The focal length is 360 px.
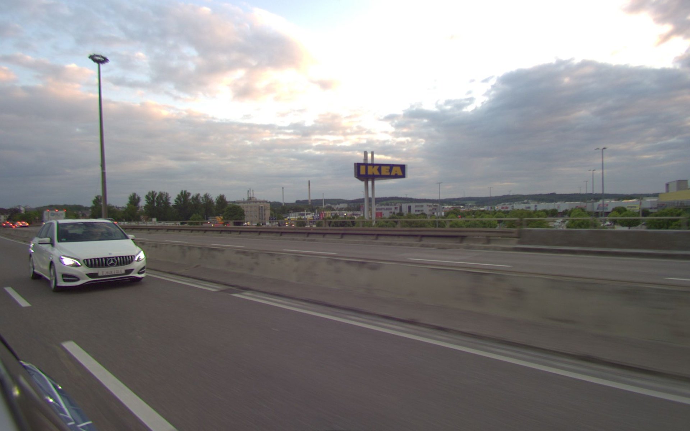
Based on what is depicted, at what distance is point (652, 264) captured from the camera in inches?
350

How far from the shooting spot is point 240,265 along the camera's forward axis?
8.92 metres

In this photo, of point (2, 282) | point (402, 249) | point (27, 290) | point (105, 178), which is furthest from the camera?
point (105, 178)

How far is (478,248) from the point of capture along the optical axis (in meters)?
13.7

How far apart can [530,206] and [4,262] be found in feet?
142

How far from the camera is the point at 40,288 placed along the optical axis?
8030 mm

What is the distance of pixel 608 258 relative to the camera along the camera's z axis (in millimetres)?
10199

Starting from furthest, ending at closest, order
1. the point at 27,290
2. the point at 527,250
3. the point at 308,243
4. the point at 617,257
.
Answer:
1. the point at 308,243
2. the point at 527,250
3. the point at 617,257
4. the point at 27,290

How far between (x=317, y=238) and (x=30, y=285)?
12934mm

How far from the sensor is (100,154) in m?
67.8

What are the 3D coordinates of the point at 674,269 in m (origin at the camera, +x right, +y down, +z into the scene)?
(7.50, 1.21, 8.03)

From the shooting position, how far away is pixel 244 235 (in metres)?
25.5

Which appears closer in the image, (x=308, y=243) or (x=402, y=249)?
(x=402, y=249)

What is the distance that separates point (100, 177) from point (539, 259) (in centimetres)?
7728

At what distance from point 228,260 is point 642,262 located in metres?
10.8

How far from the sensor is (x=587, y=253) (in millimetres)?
11440

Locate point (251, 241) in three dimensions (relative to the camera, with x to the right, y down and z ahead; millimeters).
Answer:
(-5196, 1579, 21186)

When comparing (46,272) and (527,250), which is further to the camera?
(527,250)

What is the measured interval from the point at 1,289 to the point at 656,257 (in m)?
16.7

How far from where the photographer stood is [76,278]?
9.37m

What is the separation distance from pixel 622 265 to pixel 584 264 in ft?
2.67

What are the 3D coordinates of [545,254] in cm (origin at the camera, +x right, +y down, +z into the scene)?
(660, 126, 1148)

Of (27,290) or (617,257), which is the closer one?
(27,290)
